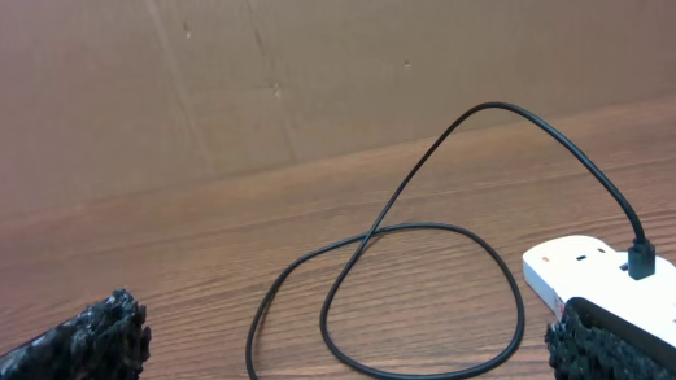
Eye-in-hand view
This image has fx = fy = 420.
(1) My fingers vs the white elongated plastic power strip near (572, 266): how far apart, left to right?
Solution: Right by 15.5 cm
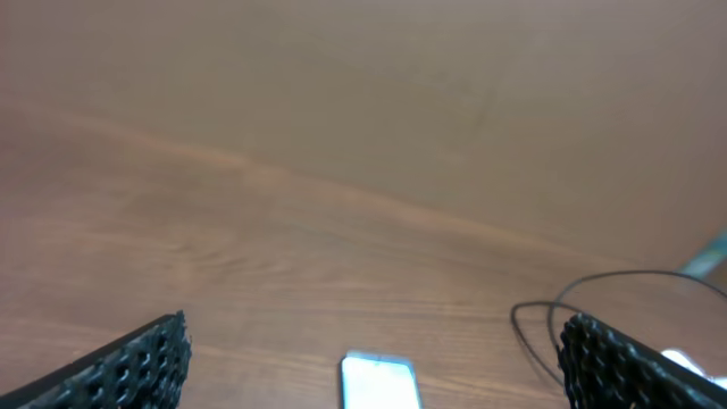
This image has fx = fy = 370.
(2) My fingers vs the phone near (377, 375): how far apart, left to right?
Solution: Right by 1.3 cm
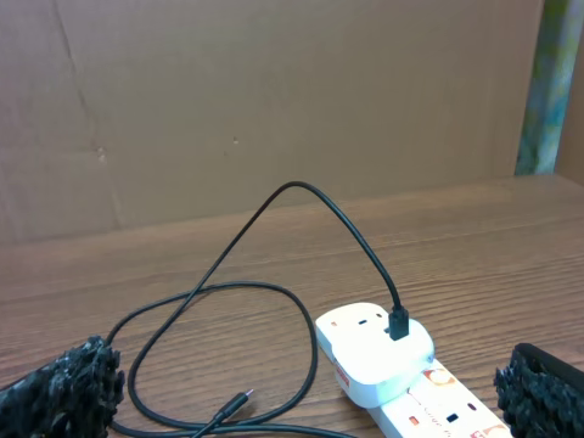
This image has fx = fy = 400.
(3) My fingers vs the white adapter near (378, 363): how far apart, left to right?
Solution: Right by 3.9 cm
